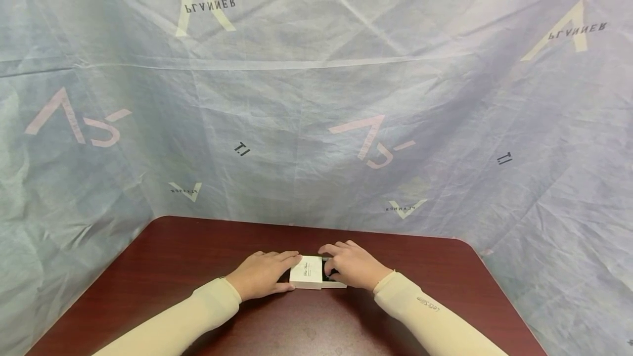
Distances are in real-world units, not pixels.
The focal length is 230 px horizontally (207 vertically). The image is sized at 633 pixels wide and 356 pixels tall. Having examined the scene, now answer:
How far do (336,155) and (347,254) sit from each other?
0.249m

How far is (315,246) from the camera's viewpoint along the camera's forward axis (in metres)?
0.664

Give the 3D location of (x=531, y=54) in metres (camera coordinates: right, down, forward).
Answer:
(0.393, -0.250, 0.427)

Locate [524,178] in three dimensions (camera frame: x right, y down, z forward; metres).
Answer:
(0.514, 0.001, 0.578)

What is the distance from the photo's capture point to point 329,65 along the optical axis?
40.6cm

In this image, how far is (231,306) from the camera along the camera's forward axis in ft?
1.381

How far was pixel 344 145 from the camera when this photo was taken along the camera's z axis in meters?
0.510

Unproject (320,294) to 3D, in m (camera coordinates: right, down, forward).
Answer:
(0.010, 0.310, 0.559)

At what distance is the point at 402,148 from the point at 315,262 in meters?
0.374

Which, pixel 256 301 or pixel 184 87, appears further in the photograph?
pixel 256 301

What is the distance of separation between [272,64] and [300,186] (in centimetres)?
30.6

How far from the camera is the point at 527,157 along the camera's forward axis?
0.550 metres

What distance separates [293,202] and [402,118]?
0.356 meters

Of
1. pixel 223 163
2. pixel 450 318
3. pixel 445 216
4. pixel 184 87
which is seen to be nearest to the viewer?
pixel 450 318

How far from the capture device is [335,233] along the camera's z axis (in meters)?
0.757

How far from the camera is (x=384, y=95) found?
450 mm

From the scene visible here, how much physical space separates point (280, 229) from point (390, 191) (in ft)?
1.176

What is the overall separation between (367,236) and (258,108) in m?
0.552

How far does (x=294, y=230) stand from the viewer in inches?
29.39

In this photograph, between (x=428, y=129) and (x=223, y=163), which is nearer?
(x=428, y=129)

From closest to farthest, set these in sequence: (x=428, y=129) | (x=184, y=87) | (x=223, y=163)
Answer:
(x=184, y=87) < (x=428, y=129) < (x=223, y=163)

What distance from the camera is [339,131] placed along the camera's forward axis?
496 mm

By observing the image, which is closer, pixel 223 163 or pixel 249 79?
pixel 249 79
